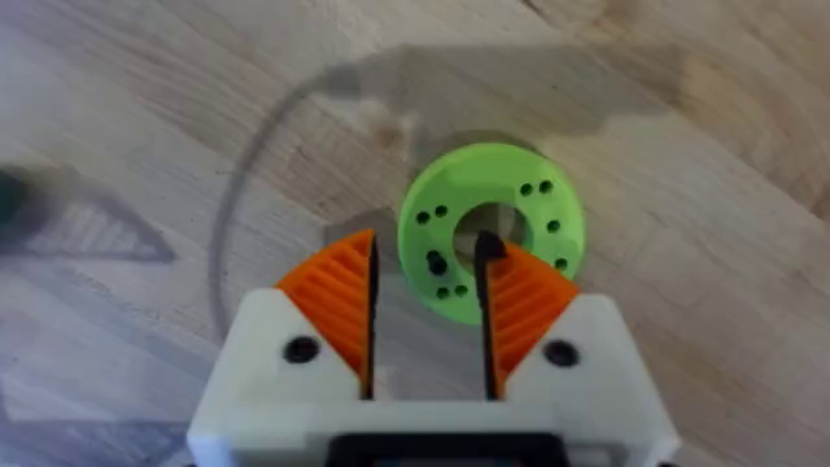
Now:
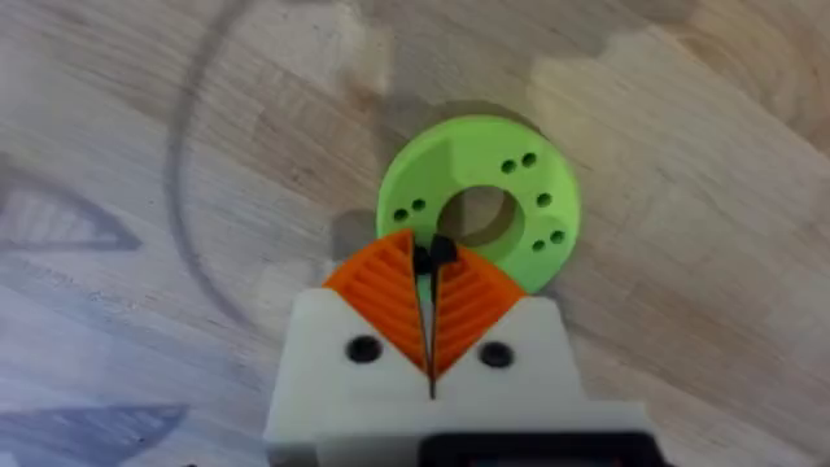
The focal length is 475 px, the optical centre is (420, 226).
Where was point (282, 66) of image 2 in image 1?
[320, 106]
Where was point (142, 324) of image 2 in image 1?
[165, 337]
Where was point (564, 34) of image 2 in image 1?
[565, 90]
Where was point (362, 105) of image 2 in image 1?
[386, 142]
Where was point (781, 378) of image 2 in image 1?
[784, 432]
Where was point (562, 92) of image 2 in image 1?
[562, 139]
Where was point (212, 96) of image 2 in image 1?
[257, 128]
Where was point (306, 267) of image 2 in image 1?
hidden
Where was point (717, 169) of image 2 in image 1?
[706, 215]
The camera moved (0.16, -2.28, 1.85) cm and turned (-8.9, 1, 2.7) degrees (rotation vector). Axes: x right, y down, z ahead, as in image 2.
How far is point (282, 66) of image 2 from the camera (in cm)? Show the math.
In image 1: (320, 106)
Lens distortion: small
Without the rotation = (320, 106) rotated by (8.9, -1, -2.7) degrees = (298, 28)
Shift in y = 28 − 66 = -38 px
Pixels from centre = 28 − 226 = -198 px
Depth = (focal length × move down − pixels from centre × move ahead) ÷ shift = (475 × (-2.28) − (-198) × 1.85) ÷ (-38) = (-1083 − (-366.3)) ÷ (-38) = -716.7 ÷ (-38) = 18.9 cm
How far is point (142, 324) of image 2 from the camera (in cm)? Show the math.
In image 1: (165, 337)
Lens distortion: small
Without the rotation = (165, 337) rotated by (8.9, -1, -2.7) degrees = (165, 274)
Shift in y = 274 − 324 = -50 px
Pixels from centre = 274 − 226 = 48 px
Depth = (focal length × move down − pixels from centre × move ahead) ÷ shift = (475 × (-2.28) − 48 × 1.85) ÷ (-50) = (-1083 − 88.8) ÷ (-50) = -1171.8 ÷ (-50) = 23.4 cm
